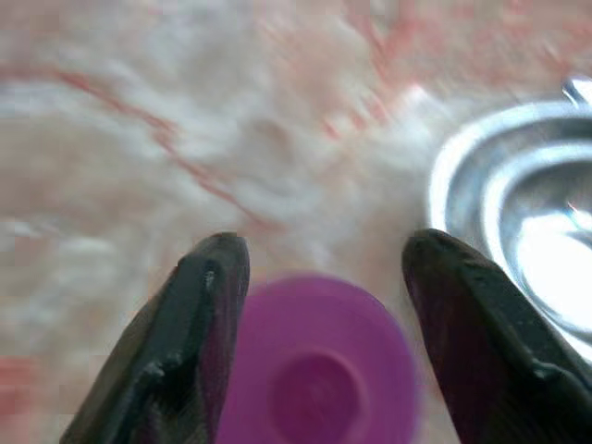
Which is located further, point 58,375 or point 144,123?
point 144,123

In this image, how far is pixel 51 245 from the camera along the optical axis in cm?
25.4

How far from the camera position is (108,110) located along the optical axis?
1.044ft

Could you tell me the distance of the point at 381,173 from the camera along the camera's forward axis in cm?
25.7

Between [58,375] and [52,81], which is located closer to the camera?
[58,375]

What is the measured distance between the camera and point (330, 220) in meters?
0.242

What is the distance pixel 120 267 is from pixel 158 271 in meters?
0.026

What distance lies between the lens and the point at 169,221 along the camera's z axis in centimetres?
25.5

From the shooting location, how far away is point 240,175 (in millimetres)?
269

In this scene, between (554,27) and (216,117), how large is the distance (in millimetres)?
290

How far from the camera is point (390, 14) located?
0.342 m

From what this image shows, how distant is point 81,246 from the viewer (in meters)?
0.252

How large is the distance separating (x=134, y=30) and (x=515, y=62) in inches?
13.89

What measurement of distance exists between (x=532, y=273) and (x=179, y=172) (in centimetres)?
23.6

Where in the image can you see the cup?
(314, 369)

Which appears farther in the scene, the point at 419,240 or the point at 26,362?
the point at 26,362

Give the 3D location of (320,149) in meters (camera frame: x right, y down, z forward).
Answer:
(0.016, -0.052, 0.272)

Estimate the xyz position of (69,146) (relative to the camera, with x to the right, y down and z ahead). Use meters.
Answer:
(-0.184, -0.060, 0.302)
